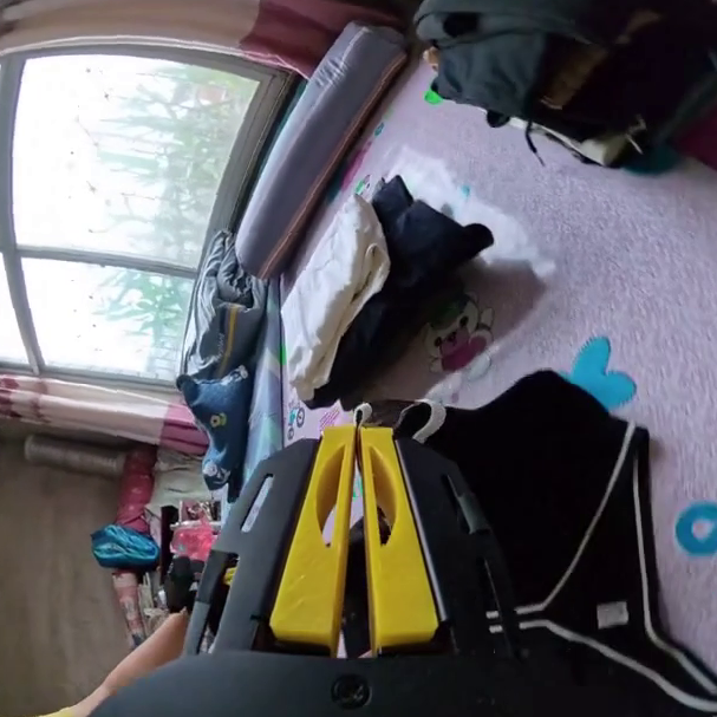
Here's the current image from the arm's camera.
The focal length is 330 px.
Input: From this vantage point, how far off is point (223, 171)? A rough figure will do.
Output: It's about 151 cm away.
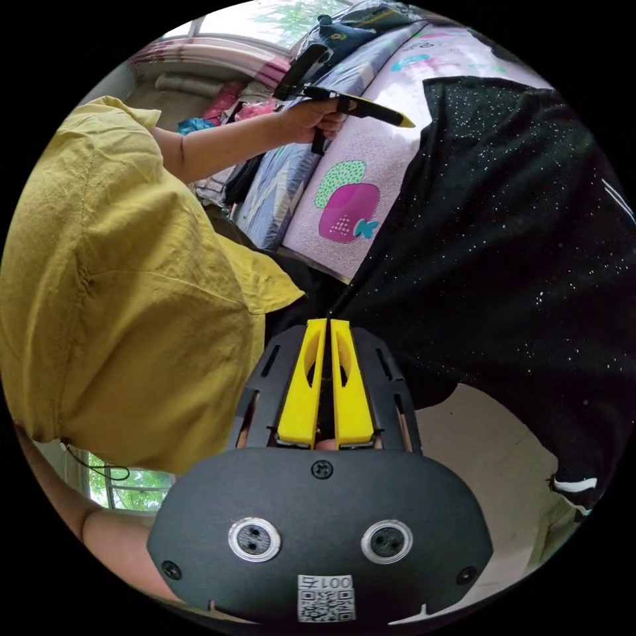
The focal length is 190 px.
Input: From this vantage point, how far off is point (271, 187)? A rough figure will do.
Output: It's about 45 cm away.
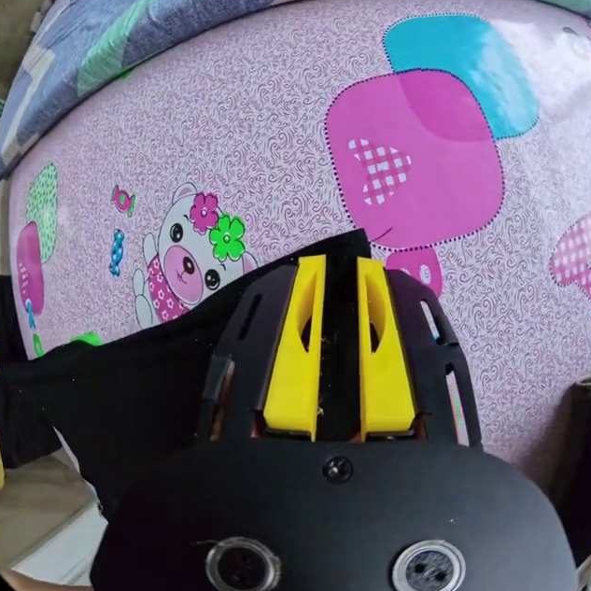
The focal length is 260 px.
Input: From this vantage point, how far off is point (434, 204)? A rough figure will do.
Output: It's about 16 cm away.
